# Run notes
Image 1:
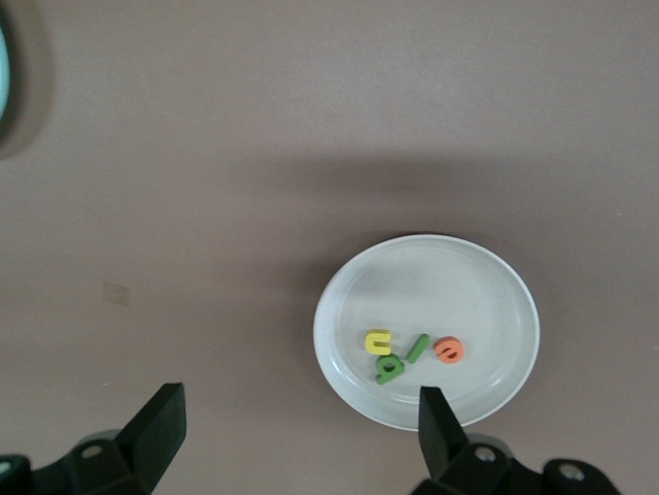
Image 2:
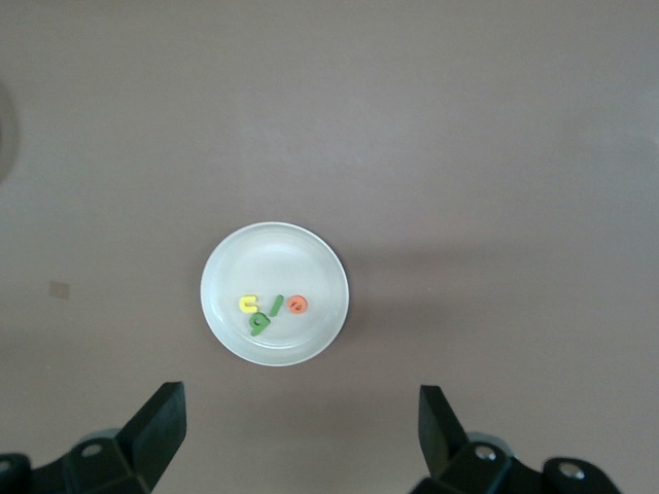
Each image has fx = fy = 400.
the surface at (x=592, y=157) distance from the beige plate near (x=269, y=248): 44.2 cm
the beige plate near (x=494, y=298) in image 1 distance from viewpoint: 35.8 cm
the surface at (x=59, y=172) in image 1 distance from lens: 38.9 cm
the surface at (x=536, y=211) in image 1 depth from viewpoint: 33.7 cm
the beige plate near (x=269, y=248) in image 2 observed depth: 54.5 cm
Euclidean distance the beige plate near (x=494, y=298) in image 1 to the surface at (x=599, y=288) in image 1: 9.0 cm
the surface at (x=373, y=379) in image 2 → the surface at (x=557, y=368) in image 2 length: 25.8 cm
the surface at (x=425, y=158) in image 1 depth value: 33.7 cm
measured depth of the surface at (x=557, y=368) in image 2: 55.3 cm
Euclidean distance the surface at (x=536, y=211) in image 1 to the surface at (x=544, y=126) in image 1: 6.8 cm
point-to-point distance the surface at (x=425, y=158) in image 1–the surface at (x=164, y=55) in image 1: 24.2 cm
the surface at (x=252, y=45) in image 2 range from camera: 51.4 cm
